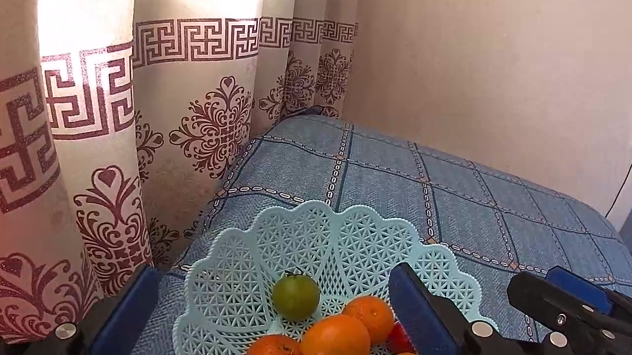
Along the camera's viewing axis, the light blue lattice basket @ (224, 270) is 20.7 centimeters out.
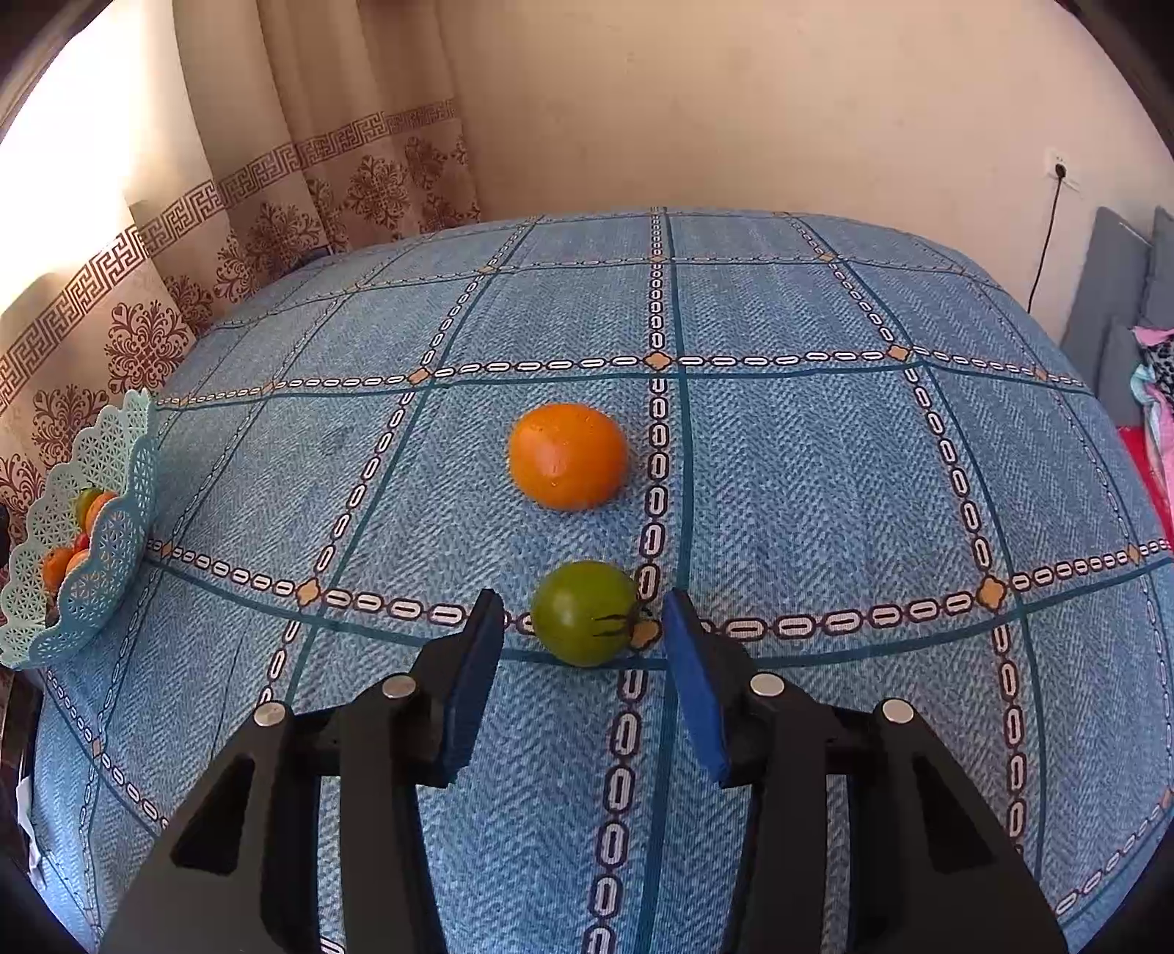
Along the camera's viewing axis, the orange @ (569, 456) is 14.6 centimeters out.
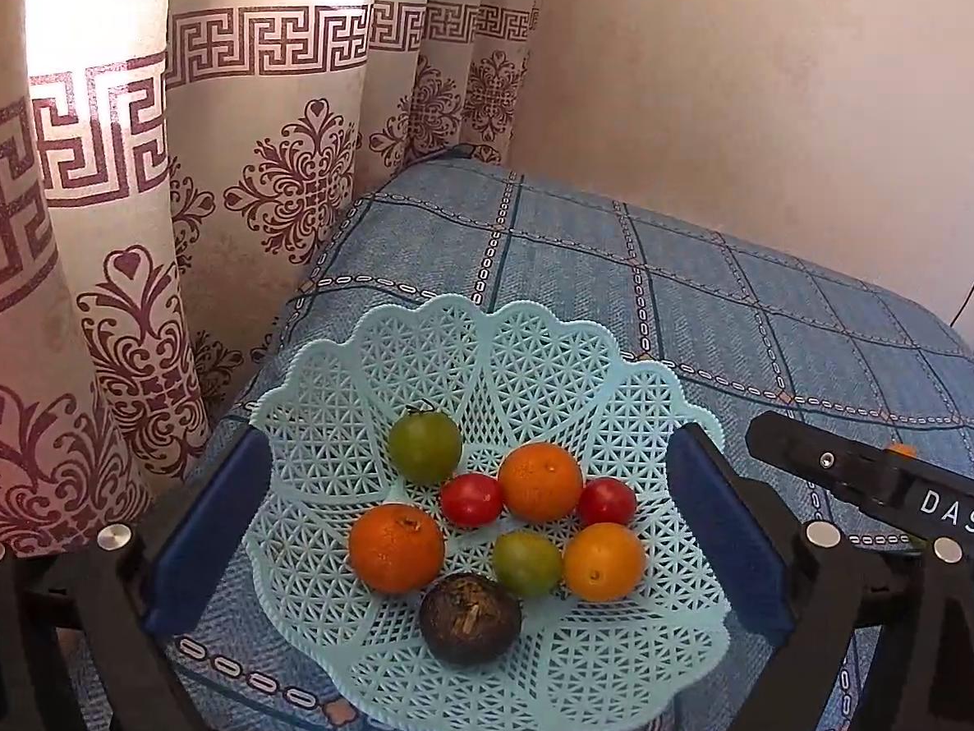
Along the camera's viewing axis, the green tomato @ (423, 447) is 22.1 centimeters out.
